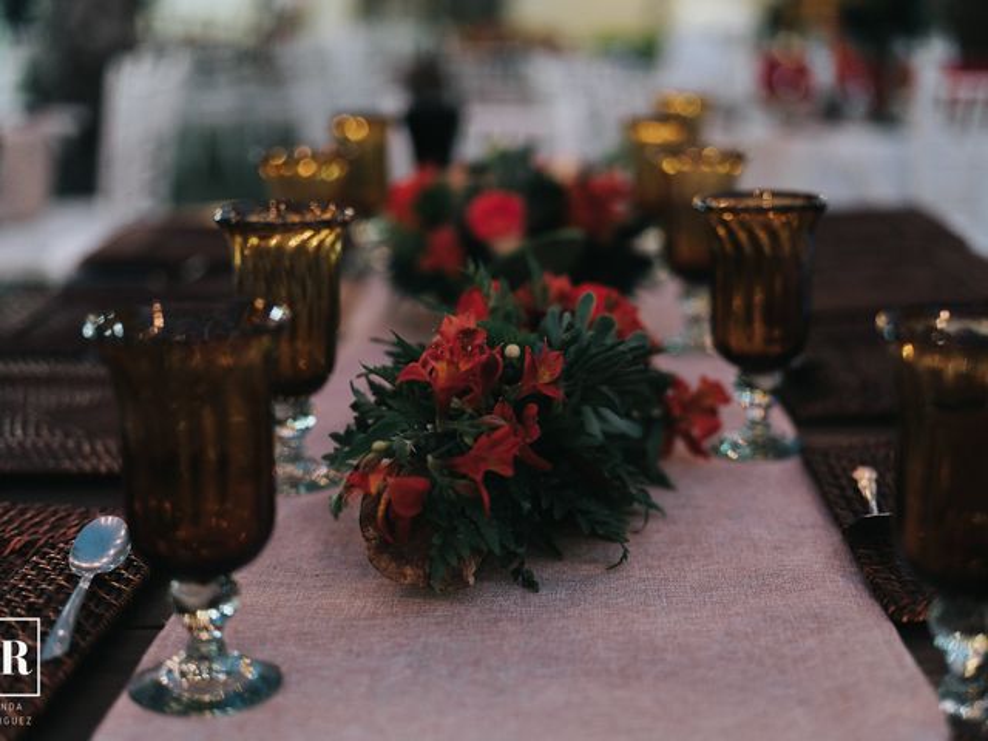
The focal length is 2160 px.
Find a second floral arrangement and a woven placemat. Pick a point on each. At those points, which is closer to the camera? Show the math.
Second floral arrangement: at (510, 224), depth ≈ 161.7 cm
Woven placemat: at (854, 507), depth ≈ 112.5 cm
Compare the depths: 112.5 < 161.7
Closer to the camera: woven placemat
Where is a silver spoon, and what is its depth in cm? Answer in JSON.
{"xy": [87, 565], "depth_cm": 103.0}
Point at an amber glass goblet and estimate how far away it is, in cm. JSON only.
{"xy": [198, 477], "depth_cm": 89.6}
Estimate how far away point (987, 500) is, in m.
0.862
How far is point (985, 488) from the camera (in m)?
0.862
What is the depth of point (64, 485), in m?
1.214
